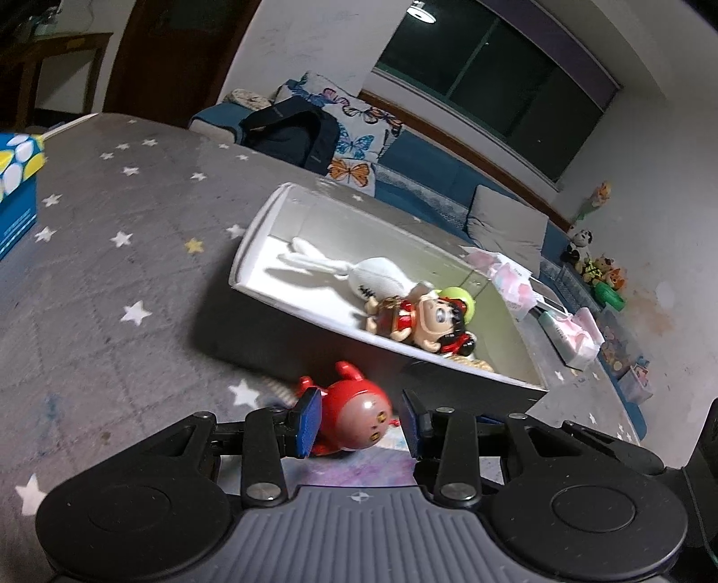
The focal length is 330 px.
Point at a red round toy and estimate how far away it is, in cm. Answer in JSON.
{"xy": [355, 407], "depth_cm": 19.7}
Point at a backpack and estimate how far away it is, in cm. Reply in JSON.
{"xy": [292, 130], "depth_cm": 115.1}
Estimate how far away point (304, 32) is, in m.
1.358
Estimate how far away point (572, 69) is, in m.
1.876
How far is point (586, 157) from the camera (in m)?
2.305
